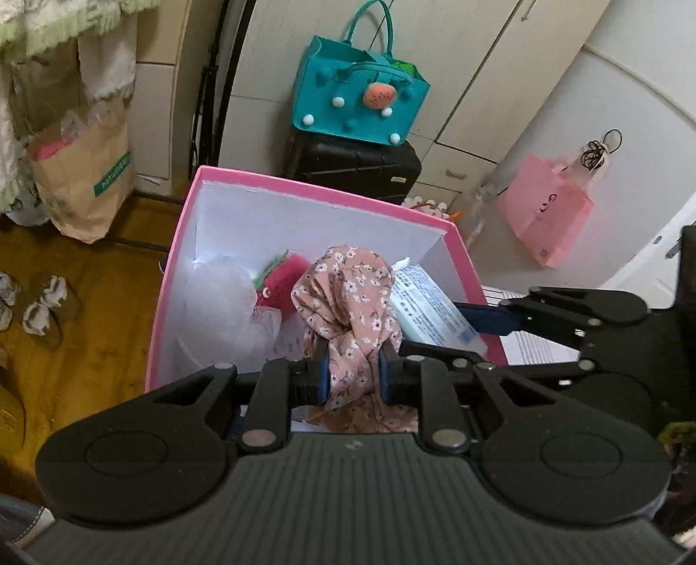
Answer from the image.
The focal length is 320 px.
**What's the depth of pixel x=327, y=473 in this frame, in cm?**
4.8

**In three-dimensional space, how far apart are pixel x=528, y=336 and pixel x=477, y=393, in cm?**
37.6

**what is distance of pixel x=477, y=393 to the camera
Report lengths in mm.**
85

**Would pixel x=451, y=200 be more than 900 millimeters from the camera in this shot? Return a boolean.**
True

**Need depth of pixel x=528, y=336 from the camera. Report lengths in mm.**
393

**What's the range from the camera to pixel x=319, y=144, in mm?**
734

